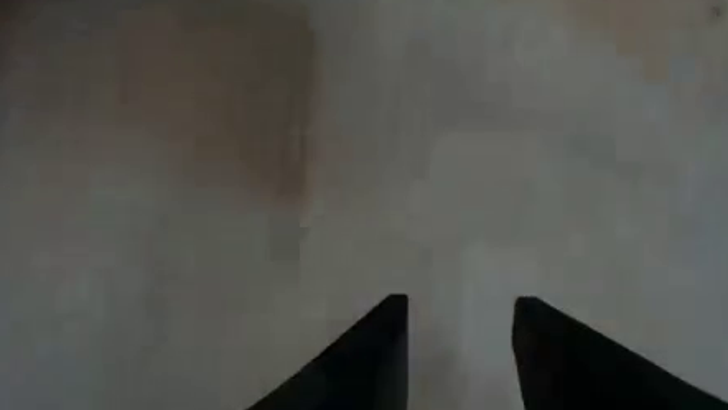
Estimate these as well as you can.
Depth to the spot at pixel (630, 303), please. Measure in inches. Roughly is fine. 6 inches
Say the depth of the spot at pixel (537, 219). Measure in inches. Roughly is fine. 6 inches
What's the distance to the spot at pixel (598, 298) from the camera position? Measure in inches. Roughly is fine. 6 inches
